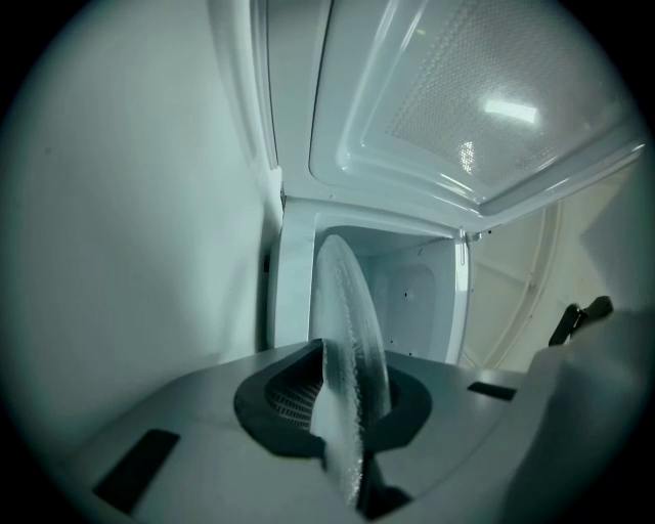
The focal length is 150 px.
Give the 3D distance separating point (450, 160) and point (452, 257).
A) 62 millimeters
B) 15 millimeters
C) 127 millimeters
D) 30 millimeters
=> C) 127 millimeters
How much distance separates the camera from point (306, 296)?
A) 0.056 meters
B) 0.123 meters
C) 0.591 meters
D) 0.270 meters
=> B) 0.123 meters
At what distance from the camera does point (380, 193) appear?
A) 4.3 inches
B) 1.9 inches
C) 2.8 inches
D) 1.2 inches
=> A) 4.3 inches
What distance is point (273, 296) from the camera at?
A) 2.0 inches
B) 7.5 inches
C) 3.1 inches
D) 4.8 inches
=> D) 4.8 inches
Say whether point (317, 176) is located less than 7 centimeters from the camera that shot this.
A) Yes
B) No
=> B) No
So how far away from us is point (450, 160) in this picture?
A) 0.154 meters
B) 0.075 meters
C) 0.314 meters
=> B) 0.075 meters
